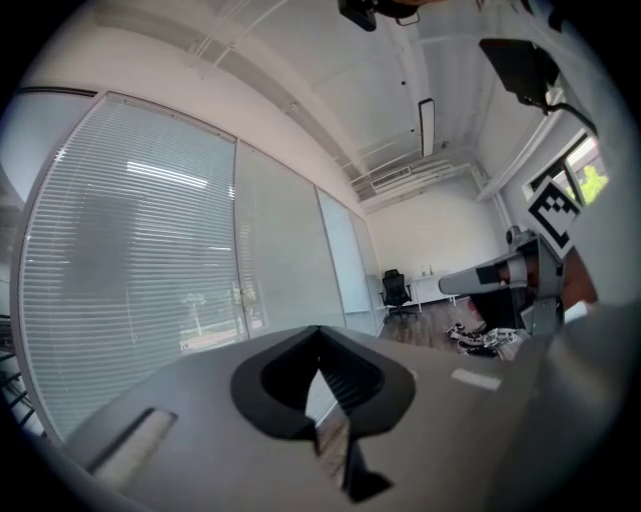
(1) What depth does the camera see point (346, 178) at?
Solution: about 2.917 meters
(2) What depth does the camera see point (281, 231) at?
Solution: about 1.057 meters
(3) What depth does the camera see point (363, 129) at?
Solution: about 1.902 meters
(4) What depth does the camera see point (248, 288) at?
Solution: about 0.744 meters
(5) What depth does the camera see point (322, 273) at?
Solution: about 1.328 meters
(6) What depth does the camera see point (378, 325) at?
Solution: about 2.208 meters
